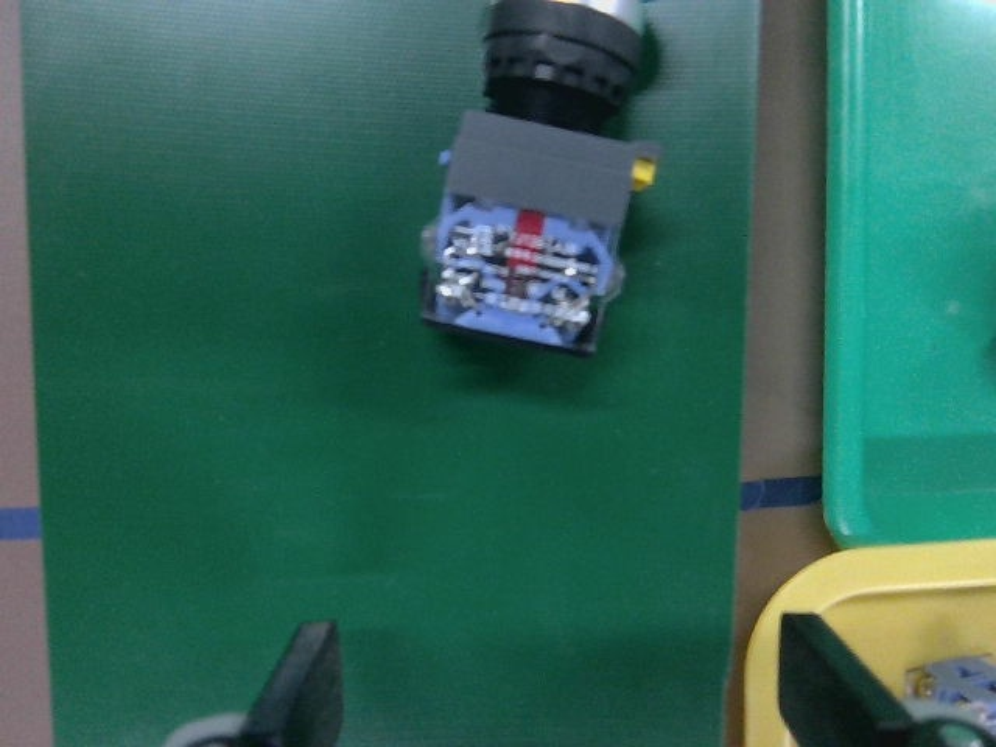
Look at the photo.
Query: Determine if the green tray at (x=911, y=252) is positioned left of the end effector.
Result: no
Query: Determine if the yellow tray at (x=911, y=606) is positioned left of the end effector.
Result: no
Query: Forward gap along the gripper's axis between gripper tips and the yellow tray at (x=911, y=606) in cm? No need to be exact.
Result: Estimated 8 cm.
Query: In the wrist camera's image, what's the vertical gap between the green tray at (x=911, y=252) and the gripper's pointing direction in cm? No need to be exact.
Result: About 9 cm up.
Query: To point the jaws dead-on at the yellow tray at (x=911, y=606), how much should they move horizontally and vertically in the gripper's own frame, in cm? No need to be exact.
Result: It's 13 cm right and 3 cm down.
